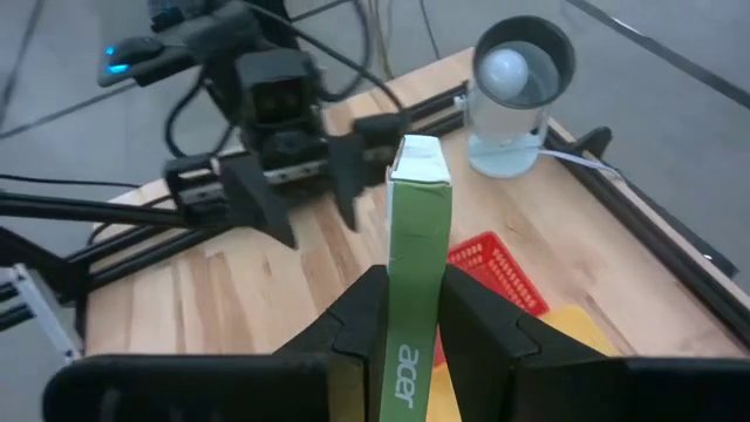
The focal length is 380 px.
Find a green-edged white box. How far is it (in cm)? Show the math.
Position in the image: (417, 175)
Edge pixels: (390, 278), (441, 279)
Size in the image = sqrt((441 - 390)**2 + (279 - 278)**2) = 51 px
Real size ~ 1.3 cm
Depth = focal length * real size / size in the image = 380 * 1.3 / 51 = 9.7 cm
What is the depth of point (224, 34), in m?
0.293
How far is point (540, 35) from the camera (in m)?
0.436
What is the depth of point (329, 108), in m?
0.703
